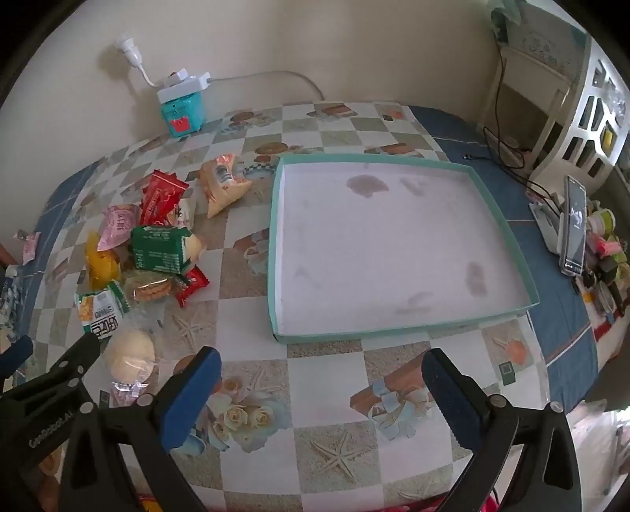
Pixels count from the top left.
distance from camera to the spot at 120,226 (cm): 22
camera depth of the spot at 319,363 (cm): 20
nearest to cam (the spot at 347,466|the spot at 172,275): spot at 347,466
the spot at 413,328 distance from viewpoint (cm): 20
